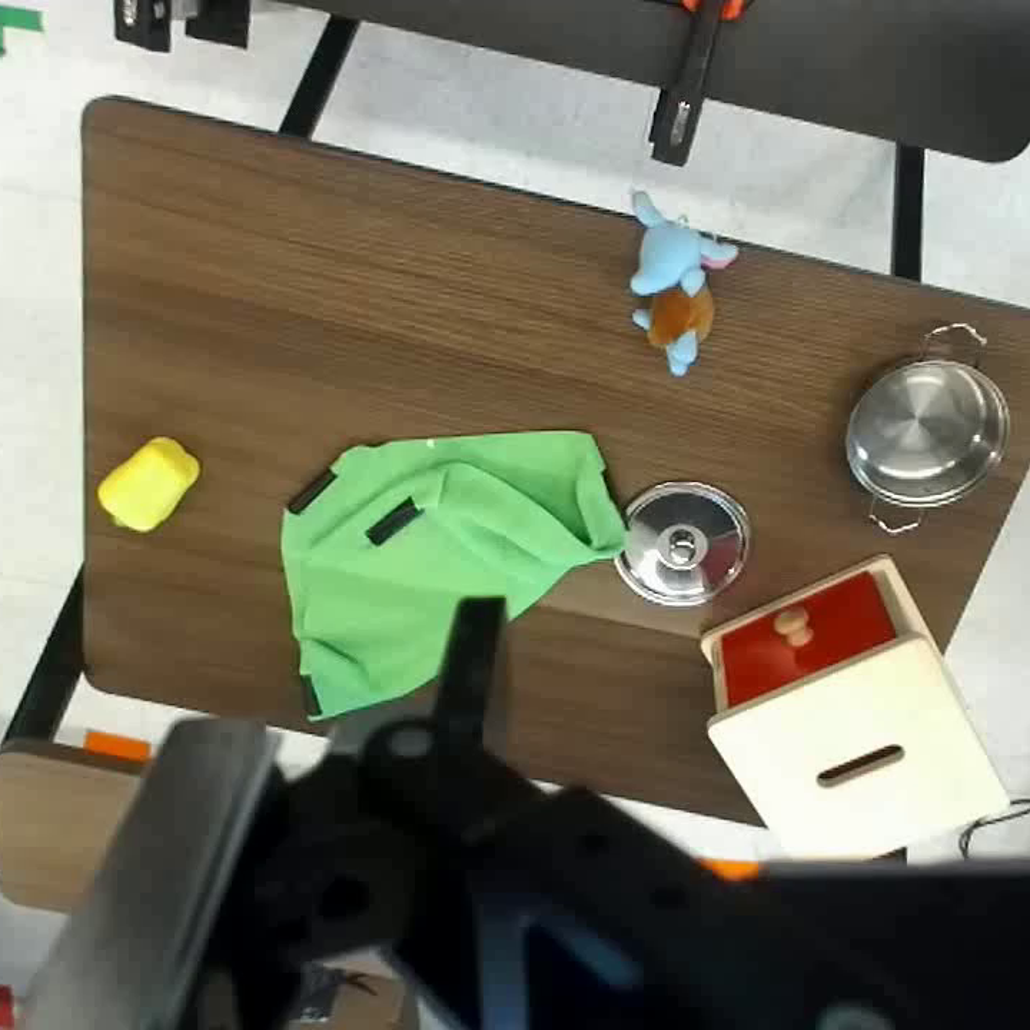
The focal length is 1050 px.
Would the test x > width / 2 evaluate to true for the metal lid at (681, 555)?
Yes
Would the test x > width / 2 evaluate to true for the metal lid?
Yes
